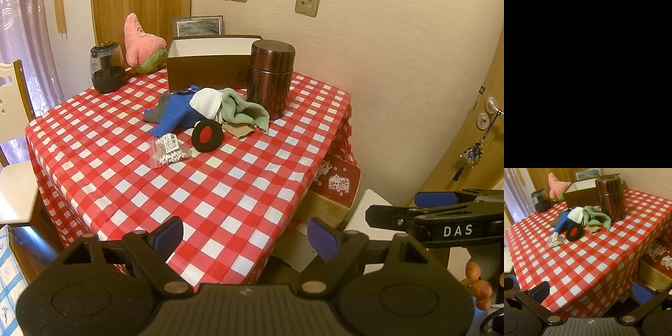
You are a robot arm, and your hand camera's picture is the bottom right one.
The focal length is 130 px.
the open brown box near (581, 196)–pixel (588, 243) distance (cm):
32
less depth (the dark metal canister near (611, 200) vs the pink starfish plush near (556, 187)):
dark metal canister
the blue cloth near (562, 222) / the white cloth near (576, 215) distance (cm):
8
